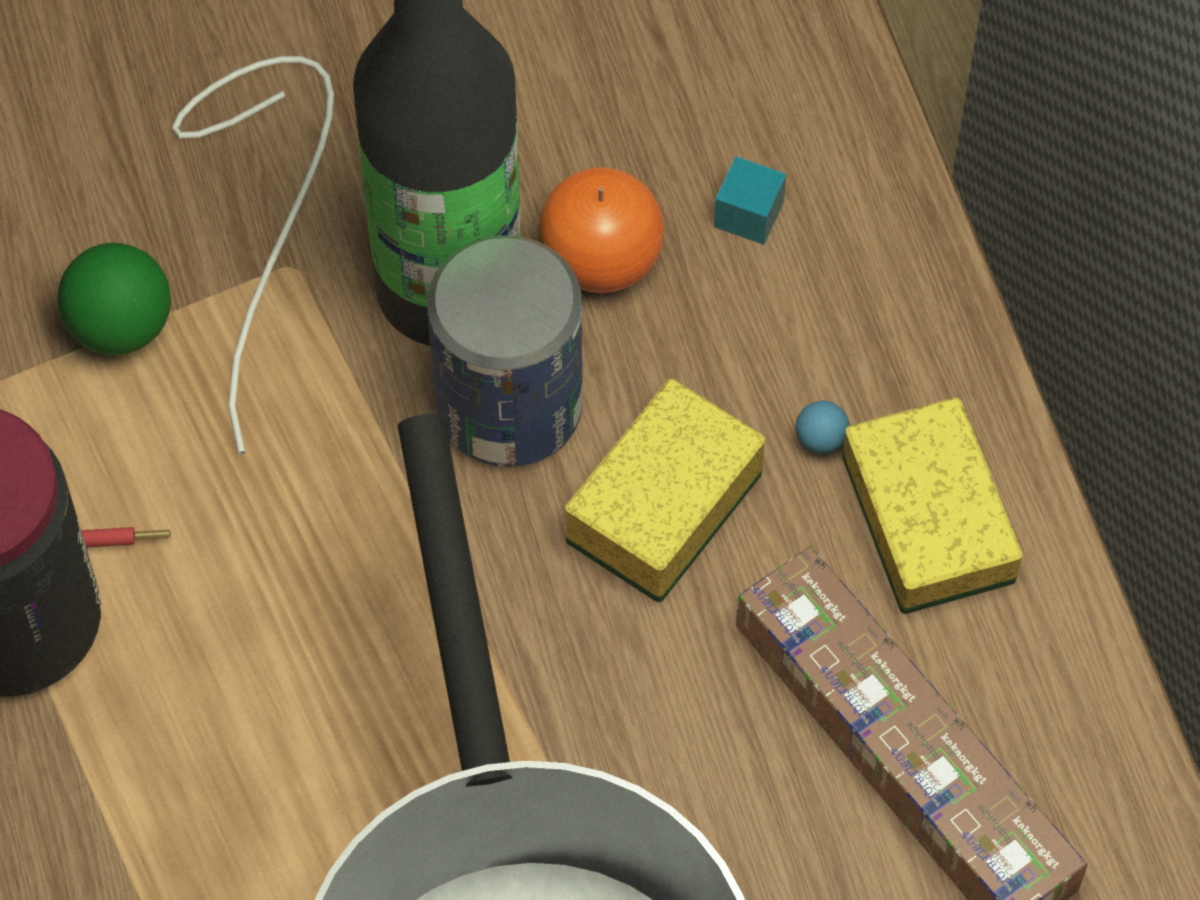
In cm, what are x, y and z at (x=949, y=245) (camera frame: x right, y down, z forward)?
(18.1, -10.6, 180.6)

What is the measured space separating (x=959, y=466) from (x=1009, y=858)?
0.678ft

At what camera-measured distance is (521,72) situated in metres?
1.856

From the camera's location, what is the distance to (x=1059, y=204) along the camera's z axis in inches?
89.09

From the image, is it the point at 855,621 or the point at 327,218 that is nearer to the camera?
the point at 855,621

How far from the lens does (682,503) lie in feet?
5.554

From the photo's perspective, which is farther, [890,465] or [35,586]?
[890,465]

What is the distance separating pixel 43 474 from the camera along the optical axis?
1577 millimetres

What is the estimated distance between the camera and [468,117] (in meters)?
1.607

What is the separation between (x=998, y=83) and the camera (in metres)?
2.327

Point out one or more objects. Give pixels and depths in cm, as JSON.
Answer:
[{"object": "cube", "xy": [749, 200], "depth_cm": 178.6}, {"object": "box", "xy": [905, 737], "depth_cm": 164.0}]

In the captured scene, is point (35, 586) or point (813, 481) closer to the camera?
point (35, 586)

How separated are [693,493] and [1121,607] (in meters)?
0.218

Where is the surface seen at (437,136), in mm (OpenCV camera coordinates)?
(-75, -145, 1608)

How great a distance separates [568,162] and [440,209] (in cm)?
18.5

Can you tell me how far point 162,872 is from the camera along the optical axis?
64.83 inches

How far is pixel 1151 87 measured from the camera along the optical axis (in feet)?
6.622

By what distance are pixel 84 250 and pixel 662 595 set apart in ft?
1.175
